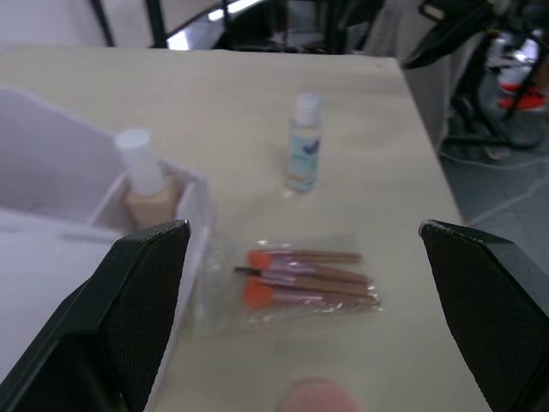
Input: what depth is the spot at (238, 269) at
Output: The spot at (238, 269) sits about 29.5cm away.
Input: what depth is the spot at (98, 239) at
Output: The spot at (98, 239) sits about 16.6cm away.
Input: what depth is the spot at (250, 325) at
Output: The spot at (250, 325) sits about 26.0cm away.
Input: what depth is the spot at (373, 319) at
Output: The spot at (373, 319) sits about 25.9cm away.
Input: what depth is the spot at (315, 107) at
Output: The spot at (315, 107) sits about 31.0cm away.
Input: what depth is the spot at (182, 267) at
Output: The spot at (182, 267) sits about 9.5cm away.
